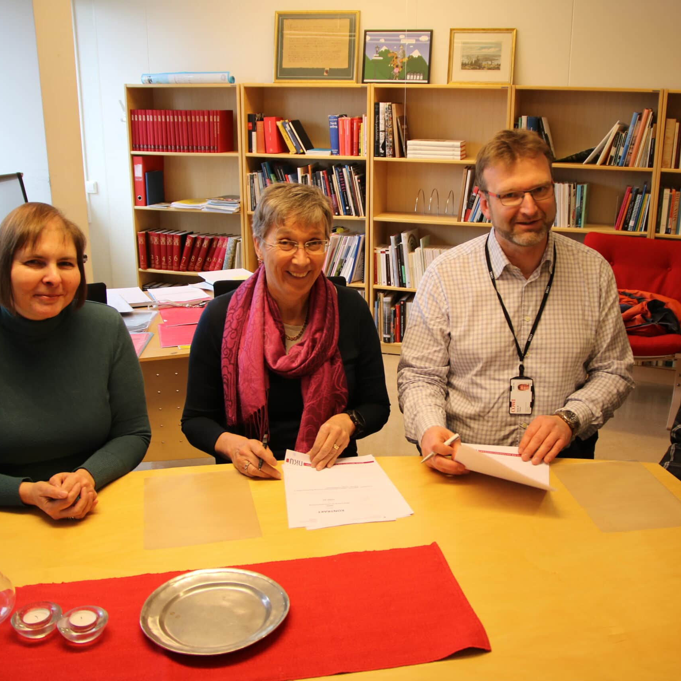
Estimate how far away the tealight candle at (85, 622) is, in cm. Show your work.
Endpoints: (56, 624), (106, 624)
Actual size: about 7.2 cm
Apparent size = 106 - 56 = 50 px
Focal length: about 700 px
Depth = focal length * actual size / apparent size = 700 * 7.2 / 50 = 100.8 cm
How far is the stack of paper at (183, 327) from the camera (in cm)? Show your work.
Endpoints: (159, 310), (203, 310)
Actual size: about 17.6 cm
Apparent size = 203 - 159 = 44 px
Depth = focal length * actual size / apparent size = 700 * 17.6 / 44 = 280.0 cm
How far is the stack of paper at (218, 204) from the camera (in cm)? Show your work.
Endpoints: (203, 204), (239, 204)
Actual size: about 25.4 cm
Apparent size = 239 - 203 = 36 px
Depth = focal length * actual size / apparent size = 700 * 25.4 / 36 = 493.9 cm
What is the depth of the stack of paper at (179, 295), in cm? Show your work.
Endpoints: (151, 297), (207, 294)
Actual size: about 26.1 cm
Apparent size = sqrt((207 - 151)^2 + (297 - 294)^2) = 56 px
Depth = focal length * actual size / apparent size = 700 * 26.1 / 56 = 326.2 cm
